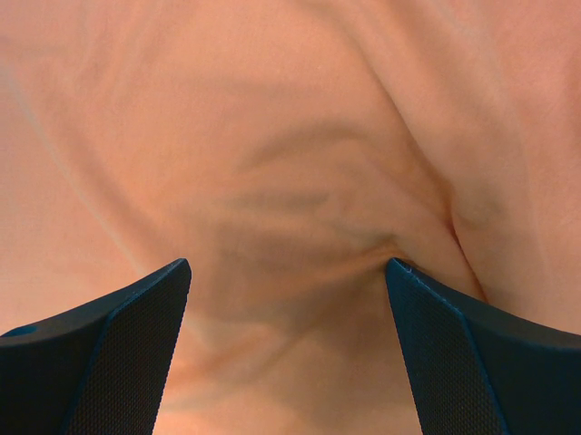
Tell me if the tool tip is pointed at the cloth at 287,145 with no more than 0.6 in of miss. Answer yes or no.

no

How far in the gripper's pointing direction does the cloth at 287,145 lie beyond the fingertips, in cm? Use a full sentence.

Moving straight along its axis, the tool tip reaches the level of the cloth at 287,145 after 4.5 cm.

